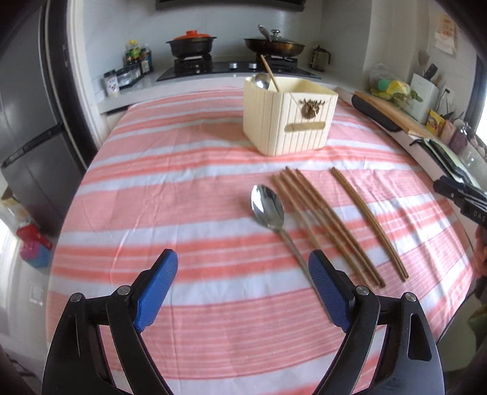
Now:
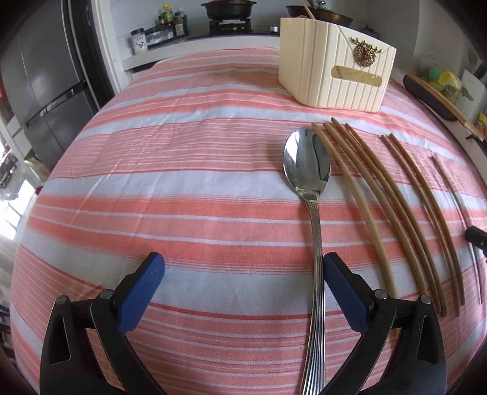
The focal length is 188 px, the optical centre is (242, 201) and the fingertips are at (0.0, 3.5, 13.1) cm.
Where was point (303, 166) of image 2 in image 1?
[268, 211]
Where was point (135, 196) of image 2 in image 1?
[164, 243]
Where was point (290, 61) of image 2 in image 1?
[252, 120]
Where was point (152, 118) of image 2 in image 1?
[152, 177]
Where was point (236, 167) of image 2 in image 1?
[227, 216]
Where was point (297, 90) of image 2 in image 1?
[259, 144]
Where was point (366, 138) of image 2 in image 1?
[312, 177]
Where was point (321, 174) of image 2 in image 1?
[280, 214]
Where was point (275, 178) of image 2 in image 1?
[252, 221]
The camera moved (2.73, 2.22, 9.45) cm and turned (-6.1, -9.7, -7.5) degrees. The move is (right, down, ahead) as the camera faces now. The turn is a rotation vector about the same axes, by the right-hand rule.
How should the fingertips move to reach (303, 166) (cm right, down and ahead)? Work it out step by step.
Same point in image 1: (268, 211)
Lens distortion: small
With the camera's turn undone = (268, 211) rotated by (6.1, 9.7, 7.5) degrees = (301, 197)
Parallax in y = 197 - 166 = 31 px
Pixels from centre = 197 - 201 = -4 px
Depth = (focal length * move down - pixels from centre * move ahead) / parallax = (188 * 2.22 - (-4) * 9.45) / 31 = (417.36 - (-37.8)) / 31 = 455.16 / 31 = 14.7 cm
Right of the camera: about 5.1 cm
Down from the camera: about -2.8 cm
Offset = (right, down, depth) - fingertips = (5.1, -2.8, 14.7) - (0.0, 3.5, 13.1) = (5.1, -6.3, 1.6) cm
If I closed now, would that point be between the fingertips? no
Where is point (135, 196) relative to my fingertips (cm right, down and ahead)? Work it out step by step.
Same point in image 1: (164, 243)
Lens distortion: large, but it has little effect on this depth
With the camera's turn undone = (164, 243) rotated by (6.1, 9.7, 7.5) degrees = (197, 213)
Parallax in x = 197 - 135 = 62 px
Pixels from centre = 197 - 242 = -45 px
Depth = (focal length * move right - pixels from centre * move ahead) / parallax = (188 * 2.73 - (-45) * 9.45) / 62 = (513.24 - (-425.25)) / 62 = 938.49 / 62 = 15.1 cm
Right of the camera: about -9.6 cm
Down from the camera: about -0.4 cm
Offset = (right, down, depth) - fingertips = (-9.6, -0.4, 15.1) - (0.0, 3.5, 13.1) = (-9.6, -3.9, 2.0) cm
If I closed now, would that point be between the fingertips? no
